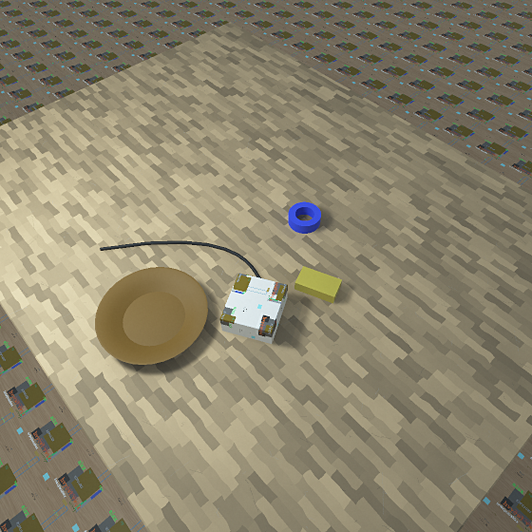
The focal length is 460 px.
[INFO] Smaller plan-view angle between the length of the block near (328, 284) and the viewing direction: 63°
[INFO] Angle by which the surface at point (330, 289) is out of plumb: 89°
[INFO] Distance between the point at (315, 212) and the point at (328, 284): 14.6 cm
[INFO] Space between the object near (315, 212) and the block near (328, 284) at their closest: 8.1 cm
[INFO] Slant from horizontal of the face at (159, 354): 25°
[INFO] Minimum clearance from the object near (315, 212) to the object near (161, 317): 18.9 cm
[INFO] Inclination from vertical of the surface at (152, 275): 64°
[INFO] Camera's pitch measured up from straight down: 36°
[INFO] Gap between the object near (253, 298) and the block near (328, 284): 1.9 cm
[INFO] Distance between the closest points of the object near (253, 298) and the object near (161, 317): 2.2 cm
